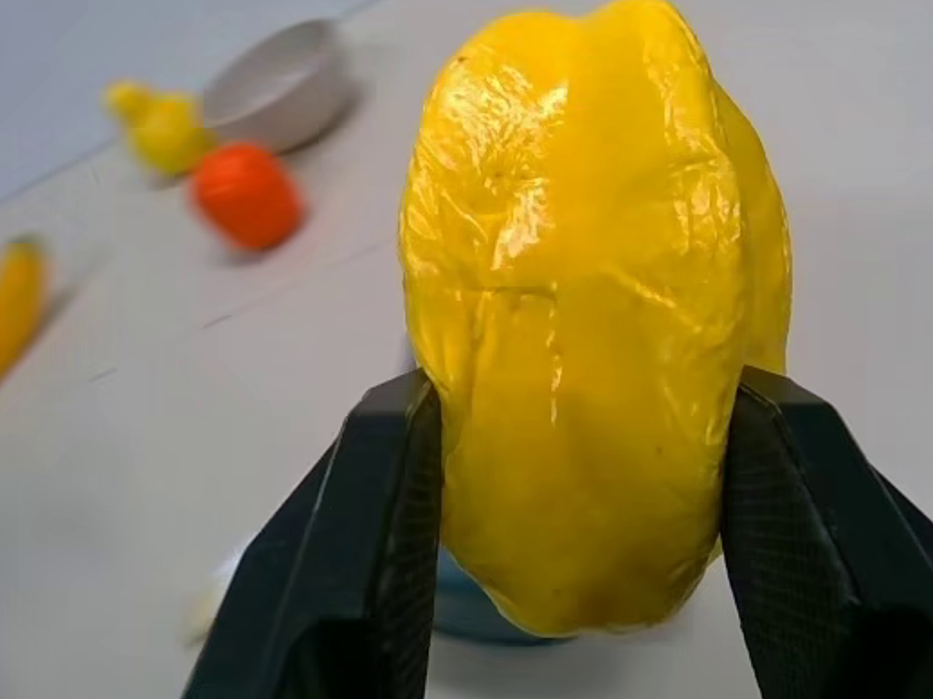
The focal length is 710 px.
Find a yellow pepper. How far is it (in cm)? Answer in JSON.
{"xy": [595, 294], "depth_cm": 8.2}
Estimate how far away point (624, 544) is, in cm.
8.3
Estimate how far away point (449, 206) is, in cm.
9.2
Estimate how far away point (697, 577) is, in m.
0.085
